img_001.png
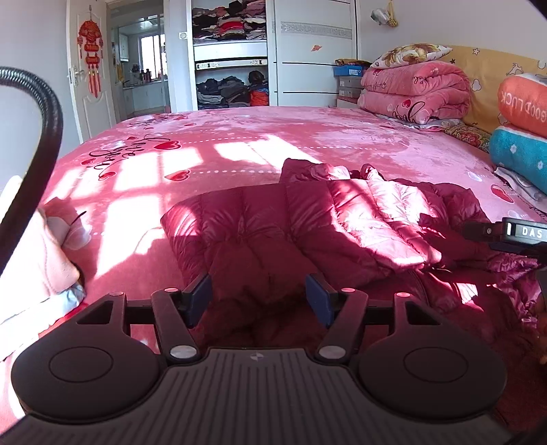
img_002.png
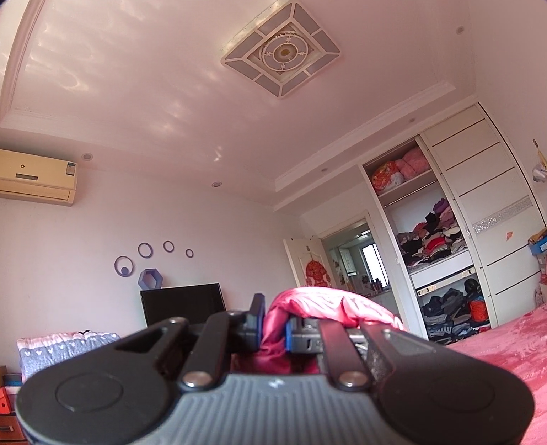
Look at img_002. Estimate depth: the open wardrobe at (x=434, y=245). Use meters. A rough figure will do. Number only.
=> 2.32
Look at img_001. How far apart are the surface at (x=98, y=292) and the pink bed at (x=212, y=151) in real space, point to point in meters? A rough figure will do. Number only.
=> 0.44
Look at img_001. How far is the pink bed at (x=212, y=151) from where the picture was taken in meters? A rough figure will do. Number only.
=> 0.58
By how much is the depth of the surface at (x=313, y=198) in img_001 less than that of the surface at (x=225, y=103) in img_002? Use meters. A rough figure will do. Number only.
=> 1.37
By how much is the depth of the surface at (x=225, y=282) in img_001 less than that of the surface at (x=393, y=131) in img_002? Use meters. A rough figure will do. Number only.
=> 2.17
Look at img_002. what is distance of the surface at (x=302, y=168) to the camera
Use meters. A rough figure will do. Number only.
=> 2.79
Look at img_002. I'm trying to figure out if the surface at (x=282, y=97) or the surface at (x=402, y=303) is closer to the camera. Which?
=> surface at (x=282, y=97)
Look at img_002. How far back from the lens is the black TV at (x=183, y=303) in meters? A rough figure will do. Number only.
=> 1.76
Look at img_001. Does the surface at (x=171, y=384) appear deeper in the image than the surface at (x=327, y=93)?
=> no
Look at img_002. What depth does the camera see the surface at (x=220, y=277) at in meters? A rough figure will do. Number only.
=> 2.17
